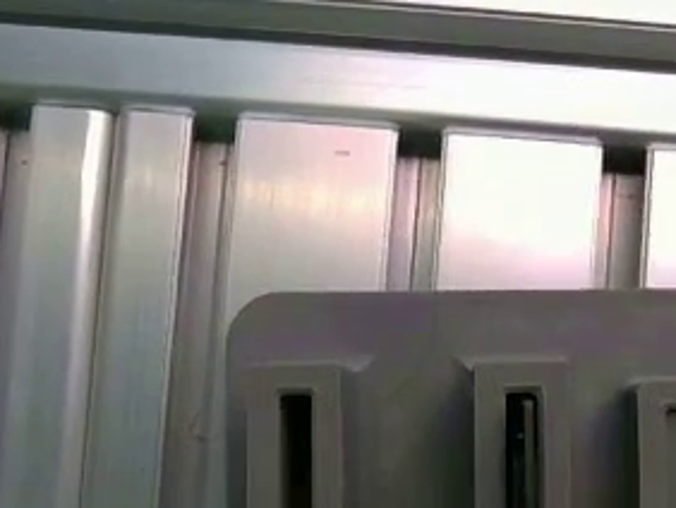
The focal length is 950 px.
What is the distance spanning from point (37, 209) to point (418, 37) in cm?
8.0

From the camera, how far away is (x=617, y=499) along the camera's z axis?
164 millimetres

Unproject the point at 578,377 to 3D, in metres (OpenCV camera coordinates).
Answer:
(0.044, 0.022, 0.169)

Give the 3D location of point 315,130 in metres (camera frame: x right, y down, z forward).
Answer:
(-0.004, -0.023, 0.189)

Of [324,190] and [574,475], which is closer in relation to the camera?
[574,475]

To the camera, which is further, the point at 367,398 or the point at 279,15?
the point at 279,15

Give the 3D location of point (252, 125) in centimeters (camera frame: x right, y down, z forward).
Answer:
(-1.6, -2.4, 19.0)

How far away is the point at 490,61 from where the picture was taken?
0.188m

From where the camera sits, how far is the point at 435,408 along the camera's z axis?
0.560ft

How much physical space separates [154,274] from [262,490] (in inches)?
2.19

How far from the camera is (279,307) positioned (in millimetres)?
178

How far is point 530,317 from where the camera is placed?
17.2 centimetres

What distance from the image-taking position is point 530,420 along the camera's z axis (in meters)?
0.151

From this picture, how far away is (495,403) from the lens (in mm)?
154

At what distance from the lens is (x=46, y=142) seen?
194 millimetres

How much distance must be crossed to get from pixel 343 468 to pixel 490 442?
2.5 centimetres

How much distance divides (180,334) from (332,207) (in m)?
0.037

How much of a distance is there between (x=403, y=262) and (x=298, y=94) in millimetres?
38

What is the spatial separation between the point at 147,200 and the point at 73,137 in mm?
19

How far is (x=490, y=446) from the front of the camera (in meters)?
0.154

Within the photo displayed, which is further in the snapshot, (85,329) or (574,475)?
(85,329)
